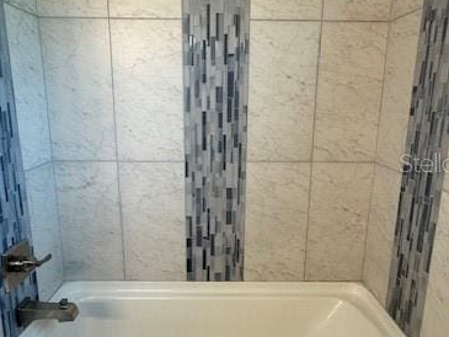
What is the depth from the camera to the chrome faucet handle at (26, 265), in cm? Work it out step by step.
Edge pixels: (6, 289), (50, 253)
True span across the line of sight ≈ 18.4 cm
Apparent span = √((50 − 6)² + (289 − 253)²) = 57 px
Focal length ≈ 320 px
Distance = focal length × true span ÷ apparent span = 320 × 18.4 ÷ 57 = 103.3 cm
